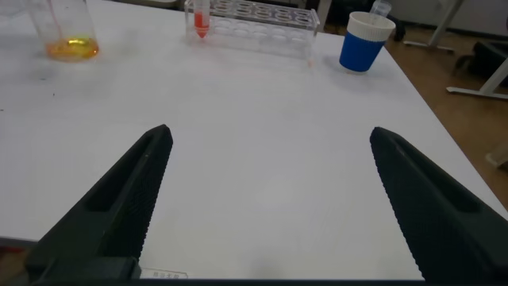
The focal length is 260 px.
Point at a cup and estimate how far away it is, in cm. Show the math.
Location: (367, 35)
Endpoints: (359, 72), (373, 15)
Span in pixels = √((373 − 359)² + (72 − 15)²) = 59 px
Real span ≈ 10.2 cm
Depth = focal length × real span / span in pixels = 260 × 10.2 / 59 = 44.9 cm
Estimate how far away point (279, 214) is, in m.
0.255
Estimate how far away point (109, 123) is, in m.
0.318
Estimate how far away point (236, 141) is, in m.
0.322
